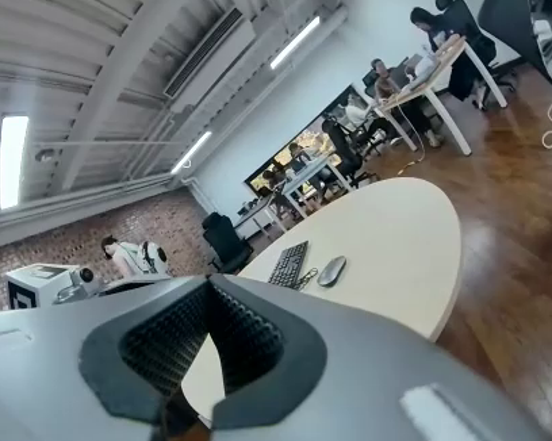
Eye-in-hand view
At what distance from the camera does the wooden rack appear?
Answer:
I can't spot any wooden rack.
